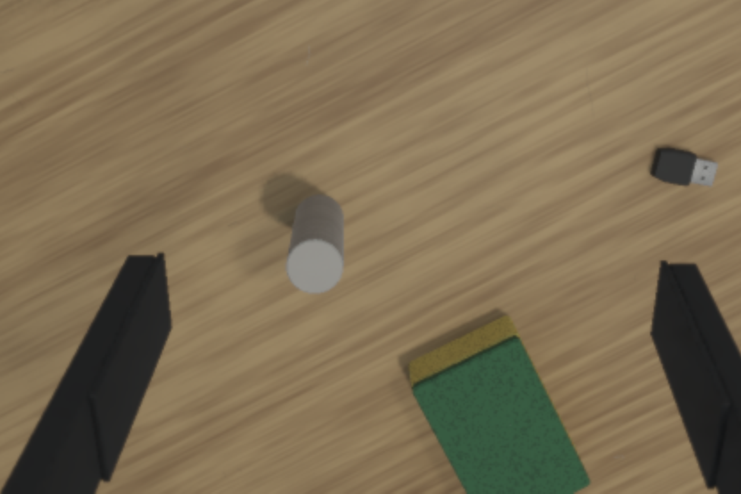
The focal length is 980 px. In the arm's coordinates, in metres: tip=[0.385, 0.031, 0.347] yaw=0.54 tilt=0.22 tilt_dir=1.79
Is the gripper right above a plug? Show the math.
Plug: at (683, 168)
Spot straight below the gripper: (370, 67)
Error right in the image ~ 0.150 m
Error up in the image ~ -0.046 m
Image right, in the arm's axes = (cos(yaw), sin(yaw)) = (cos(0.54), sin(0.54)) = (0.858, 0.514)
Image up, in the arm's axes = (-sin(yaw), cos(yaw)) = (-0.514, 0.858)
Move = error right * image right + error up * image up = 0.150 * (0.858, 0.514) + (-0.046) * (-0.514, 0.858) = (0.152, 0.038) m
Target = tip + move = (0.385, 0.031) + (0.152, 0.038) = (0.537, 0.069) m
Distance to move = sqrt(0.152**2 + 0.038**2) = 0.157 m
Lined up (within 0.02 m)? 0.157 >= 0.02, so no
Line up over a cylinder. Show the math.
Cylinder: at (316, 245)
Spot straight below the gripper: (370, 67)
Error right in the image ~ -0.024 m
Error up in the image ~ -0.063 m
Image right, in the arm's axes = (cos(yaw), sin(yaw)) = (cos(0.54), sin(0.54)) = (0.858, 0.514)
Image up, in the arm's axes = (-sin(yaw), cos(yaw)) = (-0.514, 0.858)
Move = error right * image right + error up * image up = -0.024 * (0.858, 0.514) + (-0.063) * (-0.514, 0.858) = (0.012, -0.066) m
Target = tip + move = (0.385, 0.031) + (0.012, -0.066) = (0.397, -0.035) m
Distance to move = sqrt(0.012**2 + (-0.066)**2) = 0.067 m
Already lined up (within 0.02 m)? 0.067 >= 0.02, so no
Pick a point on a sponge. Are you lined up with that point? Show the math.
Sponge: at (496, 416)
Spot straight below the gripper: (370, 67)
Error right in the image ~ 0.059 m
Error up in the image ~ -0.162 m
Image right, in the arm's axes = (cos(yaw), sin(yaw)) = (cos(0.54), sin(0.54)) = (0.858, 0.514)
Image up, in the arm's axes = (-sin(yaw), cos(yaw)) = (-0.514, 0.858)
Move = error right * image right + error up * image up = 0.059 * (0.858, 0.514) + (-0.162) * (-0.514, 0.858) = (0.134, -0.109) m
Target = tip + move = (0.385, 0.031) + (0.134, -0.109) = (0.519, -0.078) m
Distance to move = sqrt(0.134**2 + (-0.109)**2) = 0.173 m
Lined up (within 0.02 m)? 0.173 >= 0.02, so no
